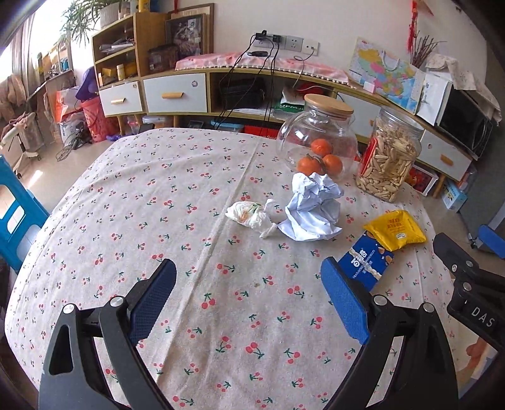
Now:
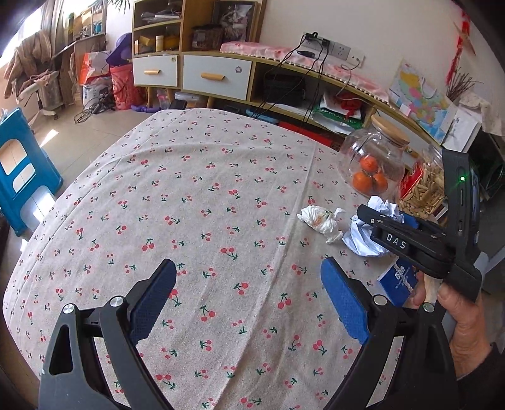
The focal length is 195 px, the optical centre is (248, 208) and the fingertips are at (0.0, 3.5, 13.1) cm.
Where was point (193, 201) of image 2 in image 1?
[134, 217]
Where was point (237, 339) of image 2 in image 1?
[164, 338]
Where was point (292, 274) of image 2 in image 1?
[217, 274]
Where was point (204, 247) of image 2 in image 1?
[139, 255]
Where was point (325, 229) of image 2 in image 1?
[252, 223]
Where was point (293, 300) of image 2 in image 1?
[218, 299]
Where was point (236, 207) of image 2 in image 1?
[168, 216]
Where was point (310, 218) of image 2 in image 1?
[235, 214]
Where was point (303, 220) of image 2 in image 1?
[230, 218]
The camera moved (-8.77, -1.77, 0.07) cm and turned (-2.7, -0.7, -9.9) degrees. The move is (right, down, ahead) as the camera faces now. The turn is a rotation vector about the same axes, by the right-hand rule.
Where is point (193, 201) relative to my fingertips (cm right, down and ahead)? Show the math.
Same point in image 1: (134, 217)
Lens distortion: too large to triangulate
Depth by eye ≈ 24.2 cm
Right of the camera ≈ -7.0 cm
Down from the camera ≈ -1.0 cm
Offset = (right, down, depth) - fingertips = (-7.0, -1.0, 24.2) - (0.0, 3.5, 13.1) = (-7.0, -4.5, 11.1) cm
Is that point where the fingertips would close? no
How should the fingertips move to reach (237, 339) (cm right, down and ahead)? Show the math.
Same point in image 1: (164, 338)
Lens distortion: too large to triangulate
Depth by eye ≈ 14.8 cm
Right of the camera ≈ -1.0 cm
Down from the camera ≈ 11.9 cm
Offset = (right, down, depth) - fingertips = (-1.0, 11.9, 14.8) - (0.0, 3.5, 13.1) = (-1.0, 8.4, 1.7) cm
Is that point where the fingertips would close? no
